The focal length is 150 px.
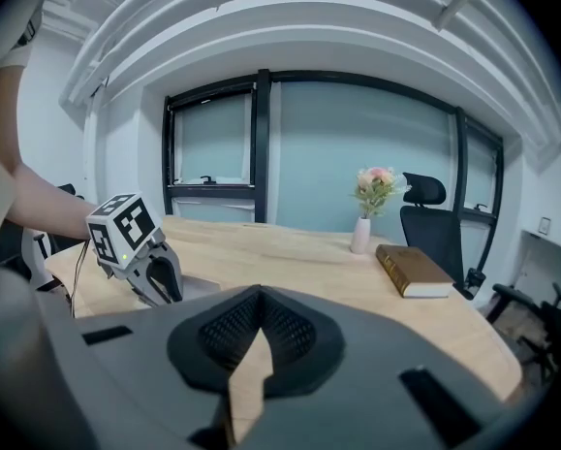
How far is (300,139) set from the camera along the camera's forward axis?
2.994 feet

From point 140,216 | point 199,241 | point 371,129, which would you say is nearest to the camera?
point 140,216

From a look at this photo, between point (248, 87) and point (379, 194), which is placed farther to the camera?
point (248, 87)

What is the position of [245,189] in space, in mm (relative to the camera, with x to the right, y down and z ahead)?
(-245, -250, 993)

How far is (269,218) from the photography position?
42.88 inches

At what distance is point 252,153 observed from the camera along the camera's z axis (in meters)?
0.907

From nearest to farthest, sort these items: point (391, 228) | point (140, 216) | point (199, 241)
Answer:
point (140, 216)
point (199, 241)
point (391, 228)

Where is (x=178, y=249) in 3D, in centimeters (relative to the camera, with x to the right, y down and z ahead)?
(-34.7, 9.0, 43.2)

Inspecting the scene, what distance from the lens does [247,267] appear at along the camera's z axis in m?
0.388

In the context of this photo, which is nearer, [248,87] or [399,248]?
[399,248]

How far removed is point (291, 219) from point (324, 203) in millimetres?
268

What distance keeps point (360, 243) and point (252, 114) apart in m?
1.002

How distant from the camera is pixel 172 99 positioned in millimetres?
818

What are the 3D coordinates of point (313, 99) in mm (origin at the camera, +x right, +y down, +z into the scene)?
(250, -864, 815)

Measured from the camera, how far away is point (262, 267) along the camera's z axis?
39.3 centimetres

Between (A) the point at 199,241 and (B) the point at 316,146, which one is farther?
(B) the point at 316,146

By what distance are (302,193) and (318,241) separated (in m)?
0.523

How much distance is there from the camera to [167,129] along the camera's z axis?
89.3cm

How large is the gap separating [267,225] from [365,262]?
483mm

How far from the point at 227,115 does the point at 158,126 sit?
2.049 ft

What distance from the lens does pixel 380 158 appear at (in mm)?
884

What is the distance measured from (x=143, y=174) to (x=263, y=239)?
1.100 metres

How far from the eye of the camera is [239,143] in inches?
37.96
